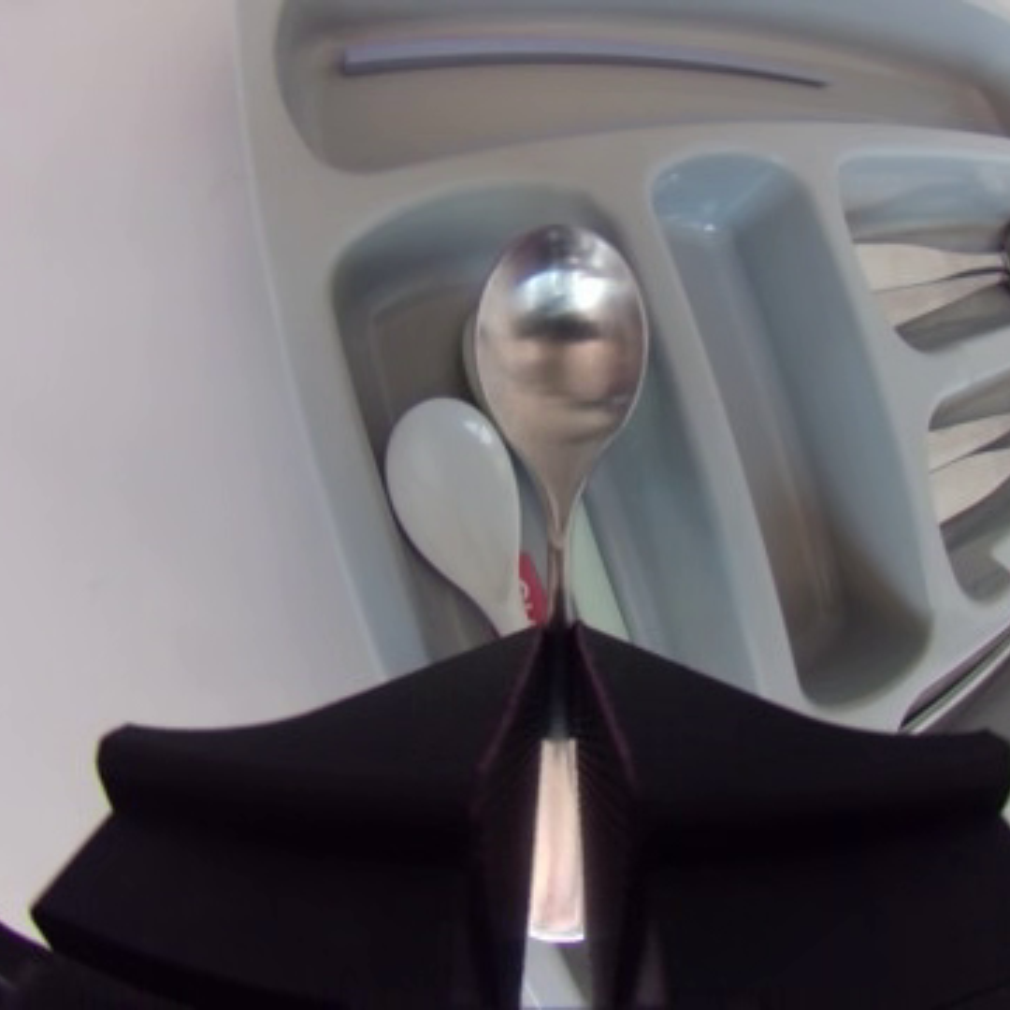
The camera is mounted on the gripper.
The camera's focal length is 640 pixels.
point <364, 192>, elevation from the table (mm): 34
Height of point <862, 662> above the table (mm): 38
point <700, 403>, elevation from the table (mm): 42
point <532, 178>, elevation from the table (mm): 37
